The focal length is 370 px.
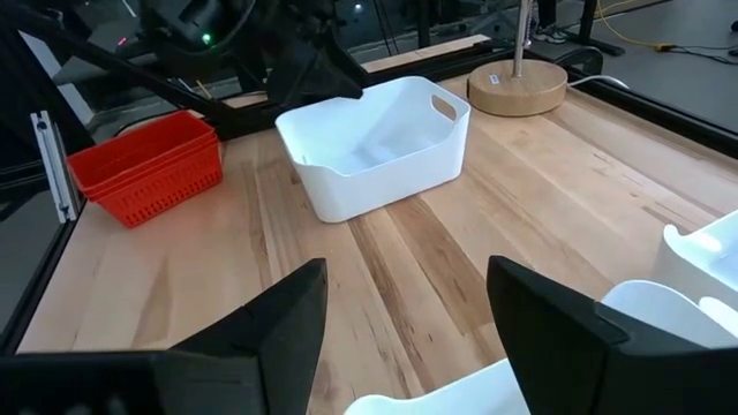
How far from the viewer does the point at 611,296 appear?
23.4 centimetres

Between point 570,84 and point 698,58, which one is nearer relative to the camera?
point 570,84

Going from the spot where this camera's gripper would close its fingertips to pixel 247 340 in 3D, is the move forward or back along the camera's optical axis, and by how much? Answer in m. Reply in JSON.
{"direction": "back", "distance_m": 0.049}

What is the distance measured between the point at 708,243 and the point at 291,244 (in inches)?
13.95

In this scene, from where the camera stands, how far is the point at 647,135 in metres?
0.45

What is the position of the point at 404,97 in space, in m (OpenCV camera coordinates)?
(0.037, -0.146, 0.489)

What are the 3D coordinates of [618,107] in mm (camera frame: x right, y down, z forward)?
(335, -140, 512)

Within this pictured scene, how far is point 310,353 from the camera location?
0.08 m

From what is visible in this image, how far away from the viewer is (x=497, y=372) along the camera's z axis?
0.689 feet

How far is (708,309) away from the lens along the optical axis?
217mm

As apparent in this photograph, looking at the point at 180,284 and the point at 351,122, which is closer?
the point at 180,284

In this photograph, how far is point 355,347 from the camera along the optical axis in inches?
11.43

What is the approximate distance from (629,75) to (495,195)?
2.95 metres

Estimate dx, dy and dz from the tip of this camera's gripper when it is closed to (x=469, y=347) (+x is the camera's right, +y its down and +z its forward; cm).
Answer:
(5.9, 8.5, 16.9)

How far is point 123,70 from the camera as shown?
518 millimetres

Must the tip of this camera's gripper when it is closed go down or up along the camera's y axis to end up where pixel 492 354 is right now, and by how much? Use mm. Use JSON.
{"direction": "down", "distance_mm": 88}

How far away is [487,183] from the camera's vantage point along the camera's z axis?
1.386 ft

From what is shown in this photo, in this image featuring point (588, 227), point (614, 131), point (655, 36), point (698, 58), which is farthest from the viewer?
point (655, 36)

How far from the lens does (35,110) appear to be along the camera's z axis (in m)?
0.50

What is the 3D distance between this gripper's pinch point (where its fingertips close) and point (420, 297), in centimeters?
21.8

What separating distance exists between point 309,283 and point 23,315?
44.1cm

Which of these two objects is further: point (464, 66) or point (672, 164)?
point (464, 66)

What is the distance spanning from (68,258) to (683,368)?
544 mm

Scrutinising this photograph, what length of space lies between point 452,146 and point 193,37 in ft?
0.89

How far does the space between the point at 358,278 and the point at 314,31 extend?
0.25 meters

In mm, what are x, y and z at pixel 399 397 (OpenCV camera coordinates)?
(16, 130, 257)

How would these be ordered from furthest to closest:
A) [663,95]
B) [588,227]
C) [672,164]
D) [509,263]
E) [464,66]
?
1. [663,95]
2. [464,66]
3. [672,164]
4. [588,227]
5. [509,263]
